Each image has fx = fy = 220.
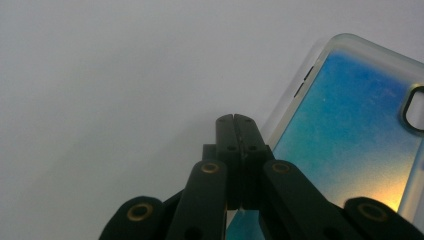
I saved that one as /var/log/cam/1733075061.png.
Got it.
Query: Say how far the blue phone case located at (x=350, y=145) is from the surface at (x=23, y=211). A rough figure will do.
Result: 167 mm.
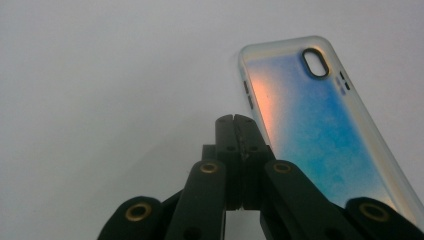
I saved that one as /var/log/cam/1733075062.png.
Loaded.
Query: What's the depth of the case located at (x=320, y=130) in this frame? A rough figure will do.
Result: 147 mm.
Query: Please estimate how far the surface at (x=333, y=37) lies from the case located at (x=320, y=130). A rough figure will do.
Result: 94 mm.
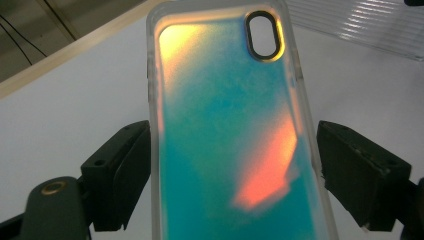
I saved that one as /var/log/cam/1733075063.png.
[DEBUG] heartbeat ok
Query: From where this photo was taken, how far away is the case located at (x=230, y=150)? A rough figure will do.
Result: 87 mm.
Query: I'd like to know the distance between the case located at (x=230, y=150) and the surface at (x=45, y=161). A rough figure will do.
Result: 218 mm.
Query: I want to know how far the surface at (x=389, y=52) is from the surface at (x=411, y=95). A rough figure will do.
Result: 59 mm.
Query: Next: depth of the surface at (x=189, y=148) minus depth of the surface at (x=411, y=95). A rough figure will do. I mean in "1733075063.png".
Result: -100 mm.
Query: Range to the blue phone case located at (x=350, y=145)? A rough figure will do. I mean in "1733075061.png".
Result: 114 mm.
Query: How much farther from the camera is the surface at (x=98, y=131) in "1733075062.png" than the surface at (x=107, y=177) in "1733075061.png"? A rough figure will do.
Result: 40 mm.
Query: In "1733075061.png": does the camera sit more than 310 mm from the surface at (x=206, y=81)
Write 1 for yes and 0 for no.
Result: 0
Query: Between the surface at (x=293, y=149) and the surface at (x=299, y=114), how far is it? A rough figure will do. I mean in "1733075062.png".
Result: 27 mm.
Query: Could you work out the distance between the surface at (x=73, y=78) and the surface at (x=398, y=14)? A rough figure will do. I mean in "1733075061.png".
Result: 214 mm.
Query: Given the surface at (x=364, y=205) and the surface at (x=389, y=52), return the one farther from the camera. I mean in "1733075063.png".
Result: The surface at (x=389, y=52).
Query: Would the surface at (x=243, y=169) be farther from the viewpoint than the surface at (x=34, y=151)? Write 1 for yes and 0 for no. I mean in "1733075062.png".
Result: 0
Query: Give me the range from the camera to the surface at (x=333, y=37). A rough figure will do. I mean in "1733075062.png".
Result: 187 mm.
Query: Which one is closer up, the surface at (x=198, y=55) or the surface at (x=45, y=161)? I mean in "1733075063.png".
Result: The surface at (x=198, y=55).
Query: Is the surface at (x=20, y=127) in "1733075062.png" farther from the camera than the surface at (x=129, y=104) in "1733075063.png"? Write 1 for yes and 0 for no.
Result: 0
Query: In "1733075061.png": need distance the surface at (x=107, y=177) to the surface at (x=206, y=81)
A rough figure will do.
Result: 74 mm.
